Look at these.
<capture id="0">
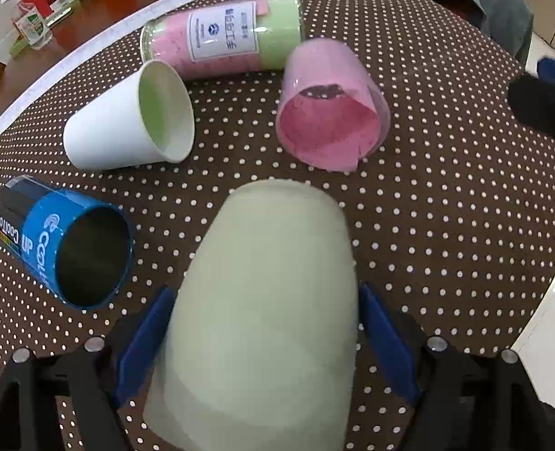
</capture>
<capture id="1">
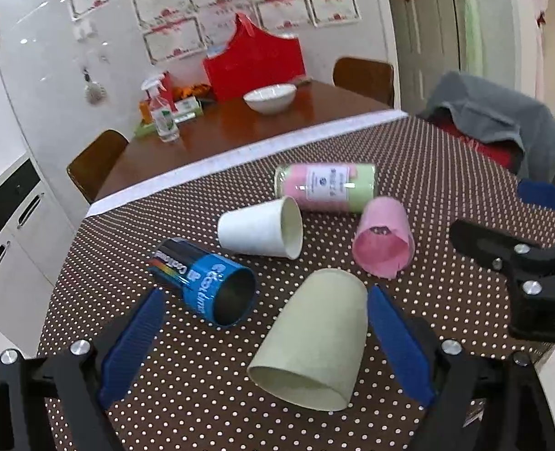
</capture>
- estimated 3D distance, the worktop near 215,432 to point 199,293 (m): 0.13
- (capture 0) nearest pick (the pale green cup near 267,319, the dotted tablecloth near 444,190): pale green cup
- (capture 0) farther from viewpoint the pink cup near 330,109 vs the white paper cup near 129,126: pink cup
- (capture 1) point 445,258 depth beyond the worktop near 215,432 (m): 0.09
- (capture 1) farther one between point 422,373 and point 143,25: point 143,25
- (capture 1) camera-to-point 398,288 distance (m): 0.28
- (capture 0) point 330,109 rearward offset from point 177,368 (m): 0.11
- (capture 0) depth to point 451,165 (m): 0.17
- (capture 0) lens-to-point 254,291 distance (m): 0.09
